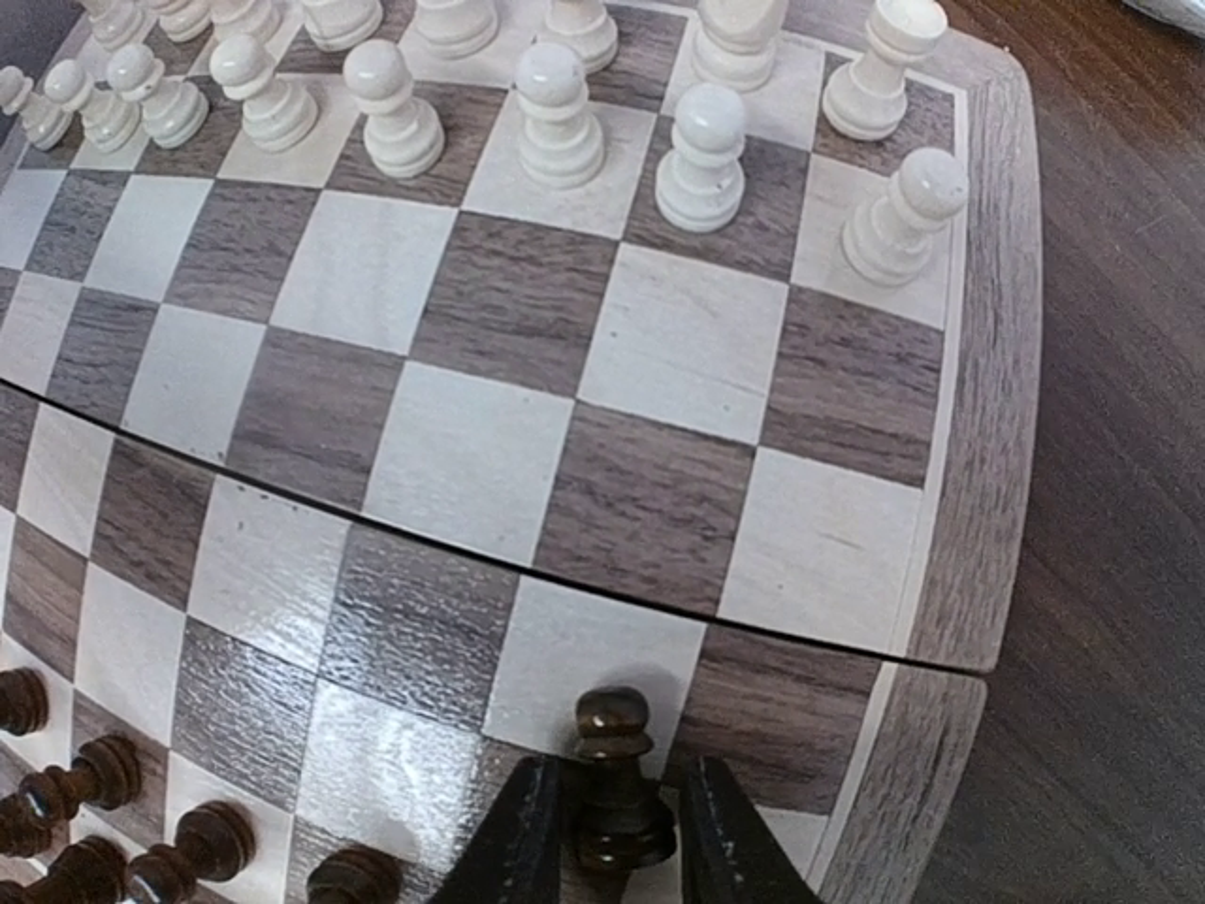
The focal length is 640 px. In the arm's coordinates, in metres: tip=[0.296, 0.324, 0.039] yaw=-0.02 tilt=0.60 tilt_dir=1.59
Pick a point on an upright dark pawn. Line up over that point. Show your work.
Upright dark pawn: at (616, 780)
Where the gripper would land: (622, 788)
Error right in the image ≈ -0.001 m
Error up in the image ≈ 0.003 m
Image right, in the arm's axes = (cos(yaw), sin(yaw)) = (cos(-0.02), sin(-0.02)) = (1.000, -0.020)
Image up, in the arm's axes = (-sin(yaw), cos(yaw)) = (0.020, 1.000)
Move = error right · image right + error up · image up = -0.001 · (1.000, -0.020) + 0.003 · (0.020, 1.000) = (-0.001, 0.003) m
Target = tip + move = (0.296, 0.324) + (-0.001, 0.003) = (0.295, 0.327) m
Distance to move = √((-0.001)² + 0.003²) = 0.003 m
Lined up already (within 0.02 m)? 0.003 < 0.02, so yes
